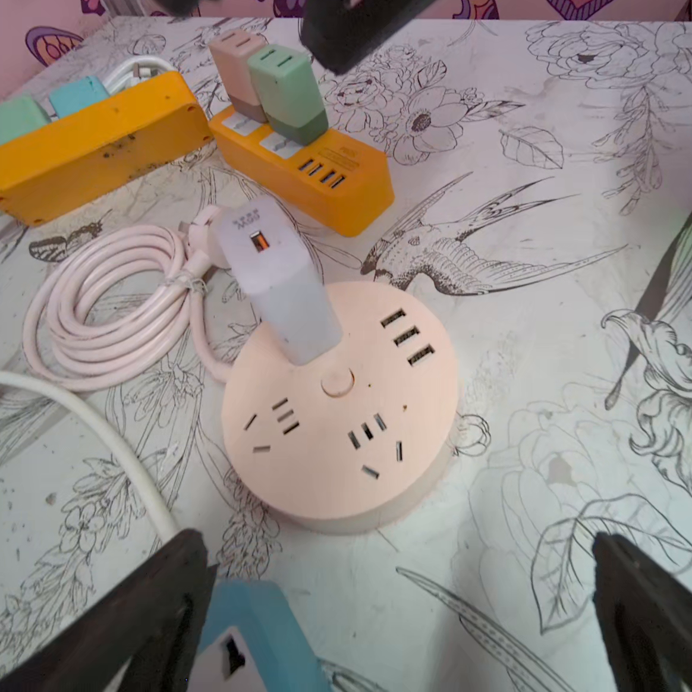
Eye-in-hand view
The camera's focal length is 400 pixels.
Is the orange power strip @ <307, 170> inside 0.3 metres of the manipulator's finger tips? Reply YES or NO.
YES
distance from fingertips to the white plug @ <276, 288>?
0.09 metres
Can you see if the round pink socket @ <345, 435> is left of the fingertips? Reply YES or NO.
YES
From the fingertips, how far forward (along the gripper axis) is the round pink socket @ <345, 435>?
0.07 metres
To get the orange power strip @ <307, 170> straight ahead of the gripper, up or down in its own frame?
up
